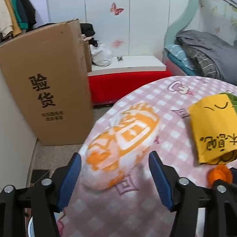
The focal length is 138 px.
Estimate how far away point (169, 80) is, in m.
0.271
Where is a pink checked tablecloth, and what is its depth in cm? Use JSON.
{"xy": [159, 108], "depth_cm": 21.0}
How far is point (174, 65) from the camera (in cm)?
111.5
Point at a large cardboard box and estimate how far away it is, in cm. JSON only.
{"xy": [48, 87], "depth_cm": 66.0}
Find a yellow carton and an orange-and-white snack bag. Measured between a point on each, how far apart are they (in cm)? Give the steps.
Yellow carton: pixel (216, 127), depth ~ 12.7 cm
Orange-and-white snack bag: pixel (122, 147), depth ~ 10.8 cm
Offset in the image plane ~ 11.4 cm
Depth offset = 12.7 - 10.8 = 1.9 cm
Straight-line distance = sqrt(offset in the image plane**2 + depth offset**2) = sqrt(11.4**2 + 1.9**2) = 11.6 cm
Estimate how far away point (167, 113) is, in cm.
19.9
